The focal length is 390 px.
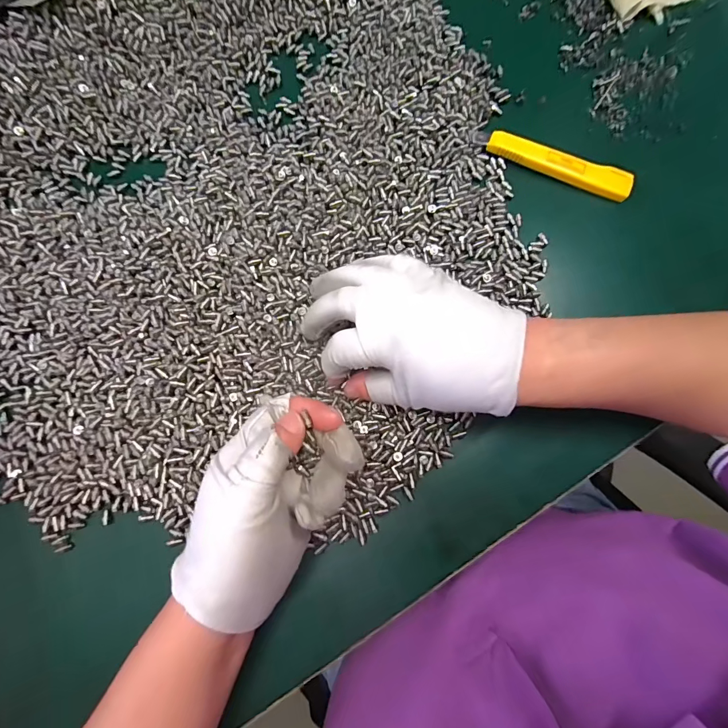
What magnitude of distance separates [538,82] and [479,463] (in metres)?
0.32

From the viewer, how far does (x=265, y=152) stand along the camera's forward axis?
1.037 ft

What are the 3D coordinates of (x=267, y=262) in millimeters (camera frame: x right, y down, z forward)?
(-73, -76, 292)

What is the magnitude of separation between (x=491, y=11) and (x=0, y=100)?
0.41 meters

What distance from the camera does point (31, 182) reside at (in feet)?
1.03

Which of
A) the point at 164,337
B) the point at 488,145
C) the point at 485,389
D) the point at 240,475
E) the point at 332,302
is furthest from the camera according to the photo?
the point at 488,145

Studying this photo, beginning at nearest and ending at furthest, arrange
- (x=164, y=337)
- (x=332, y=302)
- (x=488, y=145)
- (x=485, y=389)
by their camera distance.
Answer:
1. (x=485, y=389)
2. (x=332, y=302)
3. (x=164, y=337)
4. (x=488, y=145)

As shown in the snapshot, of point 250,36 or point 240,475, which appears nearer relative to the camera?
point 240,475

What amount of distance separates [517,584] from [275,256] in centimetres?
27.8

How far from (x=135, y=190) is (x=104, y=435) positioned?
19.4 centimetres

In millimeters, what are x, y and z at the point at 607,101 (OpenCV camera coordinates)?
(204, -220, 326)

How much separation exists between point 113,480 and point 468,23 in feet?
1.53

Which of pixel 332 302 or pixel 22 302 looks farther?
pixel 22 302

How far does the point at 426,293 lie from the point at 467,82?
8.67 inches

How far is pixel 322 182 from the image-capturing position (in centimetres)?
30.0

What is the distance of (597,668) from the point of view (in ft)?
0.62

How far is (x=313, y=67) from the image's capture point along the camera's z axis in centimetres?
33.3

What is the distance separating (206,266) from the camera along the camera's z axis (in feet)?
0.96

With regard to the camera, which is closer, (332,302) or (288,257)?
(332,302)

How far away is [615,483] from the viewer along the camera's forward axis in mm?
575

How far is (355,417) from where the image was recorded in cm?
27.1

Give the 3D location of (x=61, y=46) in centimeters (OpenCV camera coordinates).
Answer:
(-24.2, -25.4, 31.2)

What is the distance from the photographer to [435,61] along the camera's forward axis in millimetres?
326
